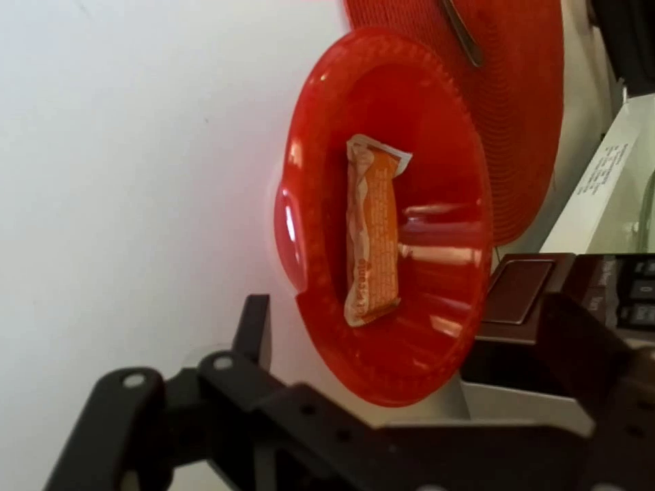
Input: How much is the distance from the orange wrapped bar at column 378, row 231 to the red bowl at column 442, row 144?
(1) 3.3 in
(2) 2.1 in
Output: 2
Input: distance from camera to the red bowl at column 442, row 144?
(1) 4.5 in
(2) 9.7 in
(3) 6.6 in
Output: 2
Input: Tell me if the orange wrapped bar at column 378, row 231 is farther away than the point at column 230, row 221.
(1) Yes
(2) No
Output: 1
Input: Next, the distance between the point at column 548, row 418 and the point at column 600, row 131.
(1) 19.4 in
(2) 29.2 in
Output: 1
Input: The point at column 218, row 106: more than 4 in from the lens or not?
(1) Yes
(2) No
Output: 1
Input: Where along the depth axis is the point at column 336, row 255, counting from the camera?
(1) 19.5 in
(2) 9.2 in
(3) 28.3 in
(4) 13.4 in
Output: 2
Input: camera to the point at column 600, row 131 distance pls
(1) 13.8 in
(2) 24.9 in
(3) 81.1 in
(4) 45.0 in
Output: 2
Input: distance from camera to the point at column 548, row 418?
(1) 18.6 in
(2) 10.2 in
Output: 2
